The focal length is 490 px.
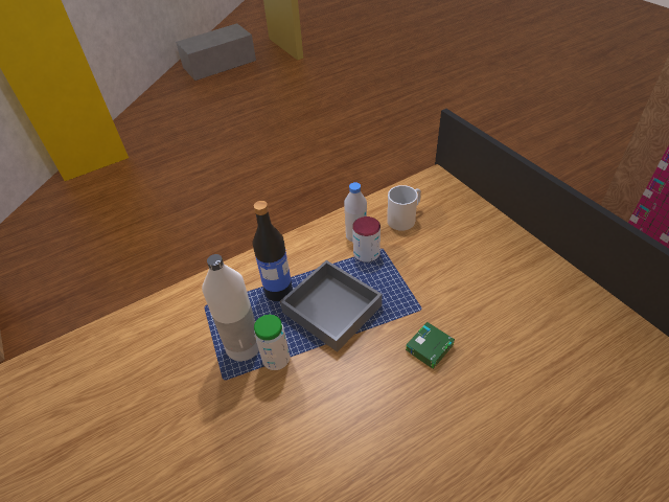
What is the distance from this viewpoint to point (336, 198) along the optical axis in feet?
9.609

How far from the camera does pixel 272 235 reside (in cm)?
113.7

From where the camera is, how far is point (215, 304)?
1.006 m

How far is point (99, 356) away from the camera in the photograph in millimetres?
1193

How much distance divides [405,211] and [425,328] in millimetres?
365

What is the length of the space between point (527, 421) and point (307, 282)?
592 millimetres

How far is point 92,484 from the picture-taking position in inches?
38.73

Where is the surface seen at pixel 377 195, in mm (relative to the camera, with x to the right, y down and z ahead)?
(136, -176, 1554)

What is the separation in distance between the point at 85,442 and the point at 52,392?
170mm

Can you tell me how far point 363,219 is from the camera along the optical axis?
4.332ft

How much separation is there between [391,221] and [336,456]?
68.2cm

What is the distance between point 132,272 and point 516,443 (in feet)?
7.132

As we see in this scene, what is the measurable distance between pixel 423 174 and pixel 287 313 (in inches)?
27.16

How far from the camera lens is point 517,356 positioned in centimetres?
114.2

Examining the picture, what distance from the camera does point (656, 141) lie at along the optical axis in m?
2.304

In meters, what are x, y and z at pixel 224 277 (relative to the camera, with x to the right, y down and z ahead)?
(-0.223, 0.054, 0.984)

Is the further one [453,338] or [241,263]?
[241,263]

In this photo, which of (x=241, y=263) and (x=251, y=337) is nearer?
(x=251, y=337)

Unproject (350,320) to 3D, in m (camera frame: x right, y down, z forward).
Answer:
(0.040, 0.173, 1.226)

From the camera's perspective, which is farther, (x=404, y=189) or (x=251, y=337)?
(x=404, y=189)

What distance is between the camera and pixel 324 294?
4.223ft
